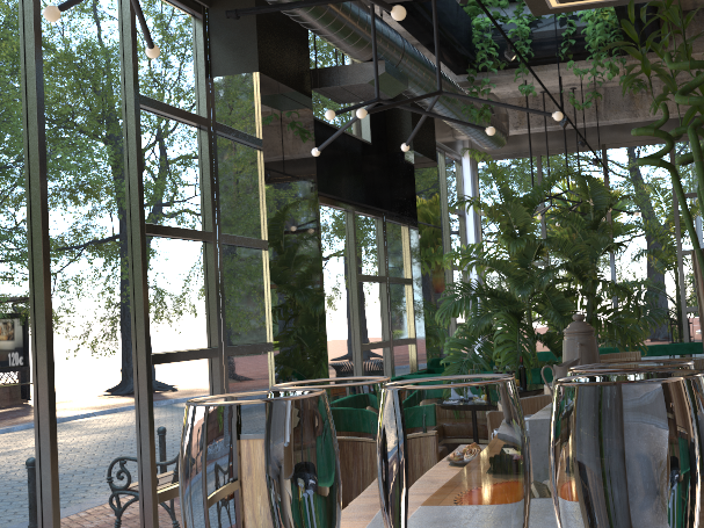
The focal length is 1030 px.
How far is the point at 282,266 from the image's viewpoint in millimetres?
7605

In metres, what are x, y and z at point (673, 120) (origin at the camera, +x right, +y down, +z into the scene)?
(4.58, -2.06, 14.28)

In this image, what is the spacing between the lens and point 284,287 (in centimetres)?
762

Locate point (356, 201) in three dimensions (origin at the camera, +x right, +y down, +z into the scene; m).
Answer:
(0.05, -0.62, 10.20)

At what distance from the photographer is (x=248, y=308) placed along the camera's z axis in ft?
24.3

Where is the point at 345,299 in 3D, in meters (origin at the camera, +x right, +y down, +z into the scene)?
(-0.06, 0.35, 10.11)

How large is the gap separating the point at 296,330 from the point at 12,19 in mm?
3092

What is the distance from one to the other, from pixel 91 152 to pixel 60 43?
0.63m

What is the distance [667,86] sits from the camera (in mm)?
2566

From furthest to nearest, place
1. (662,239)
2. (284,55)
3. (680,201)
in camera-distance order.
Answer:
(662,239) > (284,55) > (680,201)

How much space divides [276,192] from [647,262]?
8.36m

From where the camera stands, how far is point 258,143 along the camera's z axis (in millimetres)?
7442

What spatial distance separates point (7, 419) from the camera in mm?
5366

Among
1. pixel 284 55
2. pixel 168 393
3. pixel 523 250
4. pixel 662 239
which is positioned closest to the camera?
pixel 168 393

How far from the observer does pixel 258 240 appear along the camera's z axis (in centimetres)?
741

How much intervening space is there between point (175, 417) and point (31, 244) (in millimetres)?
1756

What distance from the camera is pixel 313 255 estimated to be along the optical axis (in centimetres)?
821

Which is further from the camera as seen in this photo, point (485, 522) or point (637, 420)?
point (485, 522)

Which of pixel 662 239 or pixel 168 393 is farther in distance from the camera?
pixel 662 239

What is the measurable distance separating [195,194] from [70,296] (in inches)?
65.5

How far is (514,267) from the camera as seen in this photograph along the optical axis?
11218mm

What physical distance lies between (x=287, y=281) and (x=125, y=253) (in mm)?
1494

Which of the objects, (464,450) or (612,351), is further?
(612,351)
